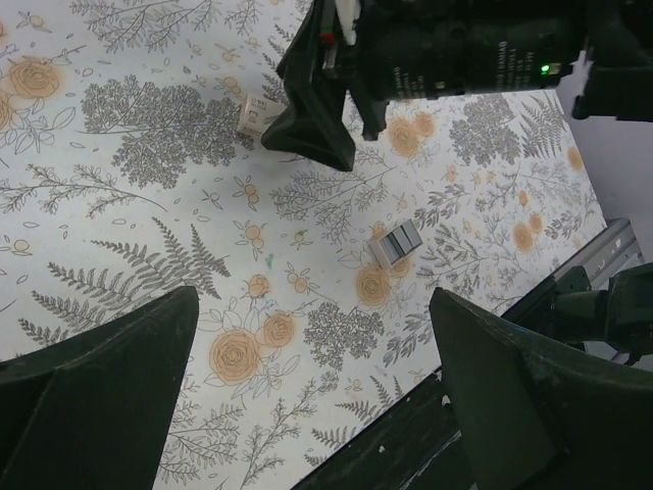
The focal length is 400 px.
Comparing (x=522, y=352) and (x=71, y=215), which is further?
(x=71, y=215)

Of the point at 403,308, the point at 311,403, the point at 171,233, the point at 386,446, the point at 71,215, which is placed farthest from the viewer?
the point at 403,308

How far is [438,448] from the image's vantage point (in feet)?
1.28

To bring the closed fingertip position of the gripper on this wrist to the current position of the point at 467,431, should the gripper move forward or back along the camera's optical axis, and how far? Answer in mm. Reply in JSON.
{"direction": "back", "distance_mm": 36}

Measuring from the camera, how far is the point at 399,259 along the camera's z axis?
1.294 feet

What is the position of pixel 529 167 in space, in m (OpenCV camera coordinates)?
(0.295, -0.113, 0.556)

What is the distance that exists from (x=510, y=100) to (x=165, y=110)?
47.7 cm

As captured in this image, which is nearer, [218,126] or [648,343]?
[218,126]

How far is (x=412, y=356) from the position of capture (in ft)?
1.29

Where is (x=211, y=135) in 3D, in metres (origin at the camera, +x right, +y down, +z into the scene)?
(-0.087, -0.093, 0.326)

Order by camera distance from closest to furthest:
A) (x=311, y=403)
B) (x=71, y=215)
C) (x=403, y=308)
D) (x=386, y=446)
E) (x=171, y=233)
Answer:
(x=71, y=215)
(x=171, y=233)
(x=311, y=403)
(x=386, y=446)
(x=403, y=308)

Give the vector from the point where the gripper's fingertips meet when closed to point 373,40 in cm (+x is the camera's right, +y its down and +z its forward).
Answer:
(3.3, -13.7, 7.8)

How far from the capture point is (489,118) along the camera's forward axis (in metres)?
0.53

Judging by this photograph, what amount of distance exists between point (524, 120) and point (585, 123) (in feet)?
0.56

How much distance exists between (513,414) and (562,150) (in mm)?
652

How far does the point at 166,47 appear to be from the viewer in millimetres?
319

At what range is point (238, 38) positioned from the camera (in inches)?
13.96

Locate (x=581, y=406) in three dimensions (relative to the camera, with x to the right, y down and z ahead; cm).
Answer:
(4.3, 2.6, 6.5)

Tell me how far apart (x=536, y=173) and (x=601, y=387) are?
58.3 cm

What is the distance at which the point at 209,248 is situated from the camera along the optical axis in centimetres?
30.9

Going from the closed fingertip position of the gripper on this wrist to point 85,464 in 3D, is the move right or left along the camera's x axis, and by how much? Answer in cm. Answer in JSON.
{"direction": "left", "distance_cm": 4.5}

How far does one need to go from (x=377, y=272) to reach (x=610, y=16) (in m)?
0.26

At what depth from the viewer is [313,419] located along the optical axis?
329 mm

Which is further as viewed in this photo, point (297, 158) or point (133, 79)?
point (297, 158)

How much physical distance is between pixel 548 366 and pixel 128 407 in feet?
0.30

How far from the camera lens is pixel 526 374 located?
0.08m

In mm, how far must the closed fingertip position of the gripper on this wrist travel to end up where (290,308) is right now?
190
